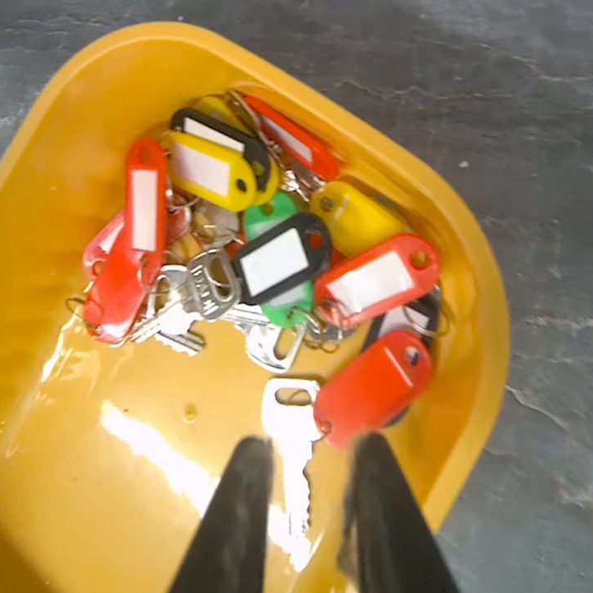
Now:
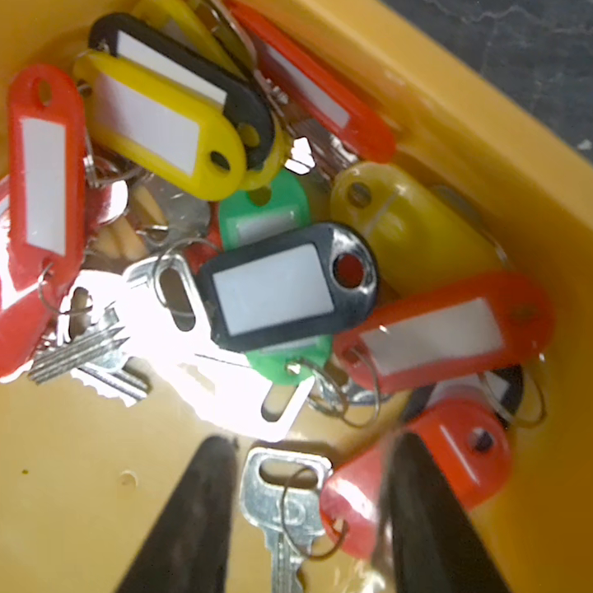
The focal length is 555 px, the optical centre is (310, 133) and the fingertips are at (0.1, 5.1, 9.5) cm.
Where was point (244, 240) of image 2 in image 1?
[258, 235]
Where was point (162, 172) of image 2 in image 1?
[210, 197]
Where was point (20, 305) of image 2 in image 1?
[127, 288]
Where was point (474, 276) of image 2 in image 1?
[388, 239]
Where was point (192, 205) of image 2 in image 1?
[227, 217]
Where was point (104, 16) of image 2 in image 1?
[178, 110]
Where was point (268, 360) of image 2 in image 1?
[276, 312]
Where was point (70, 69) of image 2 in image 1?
[159, 142]
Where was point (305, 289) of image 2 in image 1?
[292, 256]
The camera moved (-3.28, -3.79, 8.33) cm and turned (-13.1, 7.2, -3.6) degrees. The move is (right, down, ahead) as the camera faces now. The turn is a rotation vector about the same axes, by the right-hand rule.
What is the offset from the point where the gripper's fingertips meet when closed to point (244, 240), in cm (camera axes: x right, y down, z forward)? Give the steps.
Same point in image 1: (258, 235)
Lens distortion: small
Corrected for the turn = (258, 235) rotated by (13.1, -7.2, 3.6) degrees = (185, 102)
Disparity in y = 102 - 240 = -138 px
Pixels from centre = 102 - 133 = -31 px
Depth = (focal length * move down - pixels from centre * move ahead) / disparity = (555 * (-3.79) - (-31) * 8.33) / (-138) = (-2103.45 - (-258.23)) / (-138) = -1845.22 / (-138) = 13.4 cm
Right of the camera ~ -1.6 cm
Down from the camera ~ 2.4 cm
From the fingertips = (right, down, depth) - fingertips = (-1.6, 2.4, 13.4) - (0.1, 5.1, 9.5) = (-1.7, -2.7, 3.9) cm
Between the fingers? no
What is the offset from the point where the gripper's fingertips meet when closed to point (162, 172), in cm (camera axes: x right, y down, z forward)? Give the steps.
Same point in image 1: (210, 197)
Lens distortion: small
Corrected for the turn = (210, 197) rotated by (13.1, -7.2, 3.6) degrees = (136, 61)
Disparity in y = 61 - 172 = -111 px
Pixels from centre = 61 - 133 = -72 px
Depth = (focal length * move down - pixels from centre * move ahead) / disparity = (555 * (-3.79) - (-72) * 8.33) / (-111) = (-2103.45 - (-599.76)) / (-111) = -1503.69 / (-111) = 13.5 cm
Right of the camera = (x - centre x) * depth / focal length = (162 - 310) * 13.5 / 555 = -3.6 cm
Down from the camera = (y - centre y) * depth / focal length = (172 - 133) * 13.5 / 555 = 0.9 cm
From the fingertips = (right, down, depth) - fingertips = (-3.6, 0.9, 13.5) - (0.1, 5.1, 9.5) = (-3.7, -4.2, 4.0) cm
Between the fingers? no
